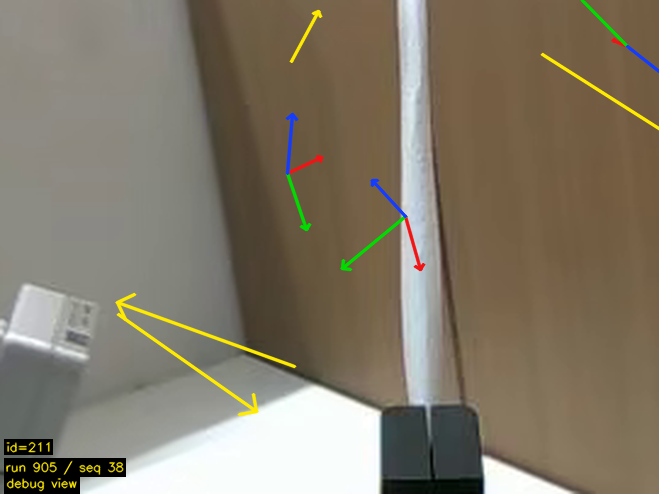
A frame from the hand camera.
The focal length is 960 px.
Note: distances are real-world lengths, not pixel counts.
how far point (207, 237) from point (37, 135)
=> 20.3 cm
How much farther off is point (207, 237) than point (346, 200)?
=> 20.8 cm
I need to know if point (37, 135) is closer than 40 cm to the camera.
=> Nope
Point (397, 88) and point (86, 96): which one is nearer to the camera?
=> Point (397, 88)
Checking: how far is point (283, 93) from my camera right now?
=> 84.6 cm
